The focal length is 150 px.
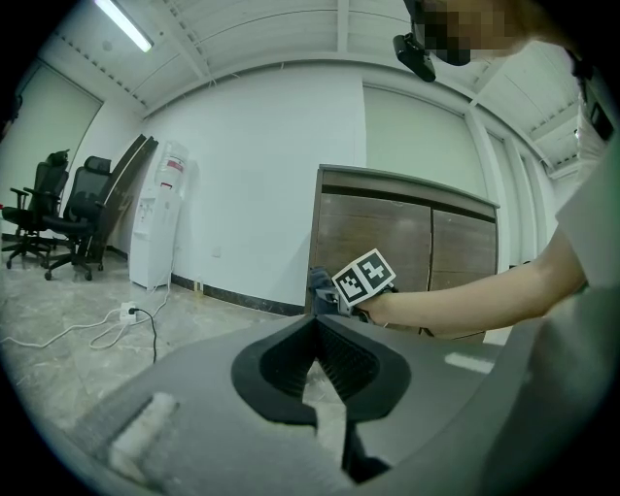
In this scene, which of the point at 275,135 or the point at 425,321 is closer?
the point at 425,321

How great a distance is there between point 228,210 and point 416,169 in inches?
62.38

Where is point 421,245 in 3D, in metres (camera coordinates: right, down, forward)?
(0.337, -0.008, 0.379)

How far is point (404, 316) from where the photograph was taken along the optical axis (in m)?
0.217

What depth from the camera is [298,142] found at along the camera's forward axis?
975mm

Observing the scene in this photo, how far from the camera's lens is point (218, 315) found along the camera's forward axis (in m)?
0.770

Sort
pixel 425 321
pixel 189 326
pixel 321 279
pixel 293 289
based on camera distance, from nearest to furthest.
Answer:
pixel 425 321
pixel 321 279
pixel 189 326
pixel 293 289

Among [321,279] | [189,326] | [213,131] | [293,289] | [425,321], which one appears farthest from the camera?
[213,131]

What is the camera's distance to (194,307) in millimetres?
786

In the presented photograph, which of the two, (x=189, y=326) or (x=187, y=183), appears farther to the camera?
(x=187, y=183)

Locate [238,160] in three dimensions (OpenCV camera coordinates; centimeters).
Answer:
(-58.5, -71.4, 101.6)

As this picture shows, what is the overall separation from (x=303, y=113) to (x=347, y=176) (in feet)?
3.681

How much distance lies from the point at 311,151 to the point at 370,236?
90.3 cm

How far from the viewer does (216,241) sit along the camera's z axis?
101.6 centimetres

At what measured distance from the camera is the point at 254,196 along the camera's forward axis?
0.991 metres

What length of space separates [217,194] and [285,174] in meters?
0.584

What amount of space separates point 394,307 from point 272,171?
3.601 ft

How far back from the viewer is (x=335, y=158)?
3.107 feet

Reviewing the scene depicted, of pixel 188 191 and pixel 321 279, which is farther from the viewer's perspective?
pixel 188 191

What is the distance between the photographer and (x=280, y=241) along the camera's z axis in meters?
0.964

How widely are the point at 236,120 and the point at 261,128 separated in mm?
351

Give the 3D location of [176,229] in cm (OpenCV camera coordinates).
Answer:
(-122.0, -16.3, 105.4)

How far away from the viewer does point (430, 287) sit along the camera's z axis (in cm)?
37.0
